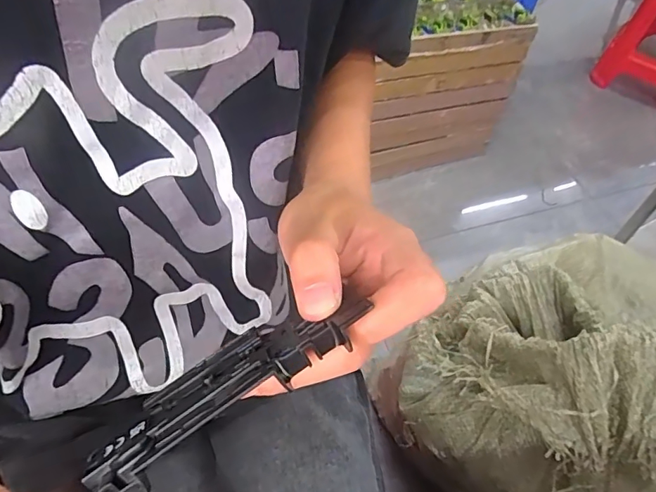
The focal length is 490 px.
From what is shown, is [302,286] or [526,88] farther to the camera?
[526,88]

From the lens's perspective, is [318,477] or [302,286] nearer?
[302,286]

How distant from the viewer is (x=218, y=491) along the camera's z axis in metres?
0.371

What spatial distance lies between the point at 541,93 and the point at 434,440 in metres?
1.630

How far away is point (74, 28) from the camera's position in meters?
0.200

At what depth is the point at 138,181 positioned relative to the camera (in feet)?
0.817

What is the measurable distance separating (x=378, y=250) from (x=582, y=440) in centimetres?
30.2

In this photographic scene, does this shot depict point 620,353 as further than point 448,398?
No

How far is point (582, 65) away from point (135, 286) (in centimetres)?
203.3

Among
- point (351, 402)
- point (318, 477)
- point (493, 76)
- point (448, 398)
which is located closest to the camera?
point (318, 477)

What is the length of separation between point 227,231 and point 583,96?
6.262 feet

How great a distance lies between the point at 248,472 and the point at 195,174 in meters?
0.231

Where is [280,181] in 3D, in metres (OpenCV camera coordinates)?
(-0.026, -0.033, 0.267)

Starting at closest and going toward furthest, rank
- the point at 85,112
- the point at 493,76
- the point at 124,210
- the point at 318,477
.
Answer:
the point at 85,112 → the point at 124,210 → the point at 318,477 → the point at 493,76

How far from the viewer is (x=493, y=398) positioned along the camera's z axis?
39.8 cm

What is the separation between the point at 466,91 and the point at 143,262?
3.919 feet

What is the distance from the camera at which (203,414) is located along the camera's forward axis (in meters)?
0.151

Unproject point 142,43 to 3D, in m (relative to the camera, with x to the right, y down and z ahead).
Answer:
(-0.078, -0.083, 0.211)

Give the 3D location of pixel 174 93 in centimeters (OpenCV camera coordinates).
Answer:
(-7.0, -6.8, 23.0)

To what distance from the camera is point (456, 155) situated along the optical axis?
1.486 metres

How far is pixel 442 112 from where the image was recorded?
1349 mm

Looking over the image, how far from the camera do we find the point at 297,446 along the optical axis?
0.372 metres

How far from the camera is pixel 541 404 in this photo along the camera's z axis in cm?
39.6
